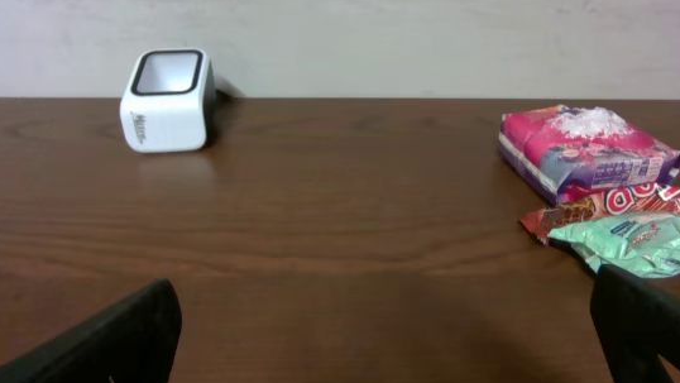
Prompt: After going 4in forward, am I still short of the teal snack packet at column 655, row 244? Write 1 for yes and 0 for no.
Response: 1

Prompt: Teleop check — nudging the hand 20in forward, would it still be short of the crinkled snack packet at column 655, row 197? Write 1 for yes and 0 for no.
Response: 0

Prompt: Should you shift left or right to be lined up with the teal snack packet at column 655, row 244? Reply in plain English.
Response: With respect to the fingers, the teal snack packet at column 655, row 244 is located on the right.

Prompt: How far should the hand move laterally to line up with the crinkled snack packet at column 655, row 197, in inches? Reply in plain English.
Response: Measured sideways from the fingers, the position of the crinkled snack packet at column 655, row 197 is 10.0in right.

